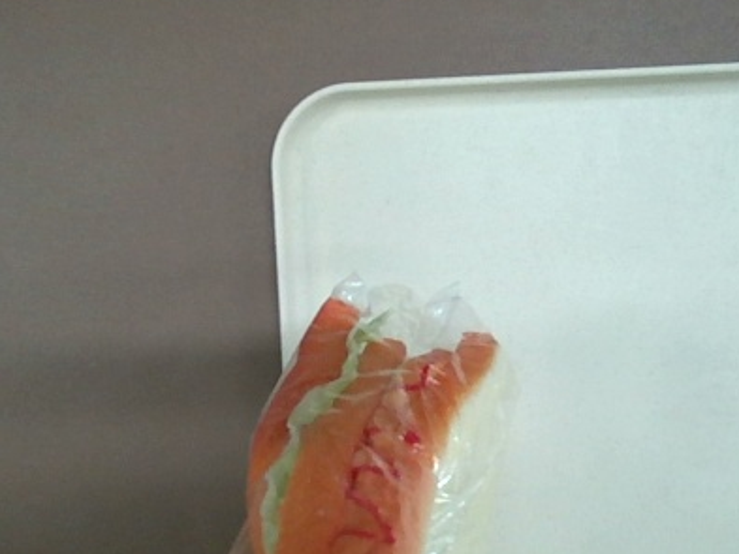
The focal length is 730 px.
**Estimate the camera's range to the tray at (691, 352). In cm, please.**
About 30.9 cm from the camera.

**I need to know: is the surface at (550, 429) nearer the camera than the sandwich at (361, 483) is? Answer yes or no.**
no

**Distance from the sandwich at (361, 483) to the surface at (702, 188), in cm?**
Somewhere around 23.3 cm.

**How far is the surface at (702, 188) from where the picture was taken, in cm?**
Roughly 30.7 cm.

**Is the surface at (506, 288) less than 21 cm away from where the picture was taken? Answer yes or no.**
no

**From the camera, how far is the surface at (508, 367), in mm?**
It's about 316 mm away.

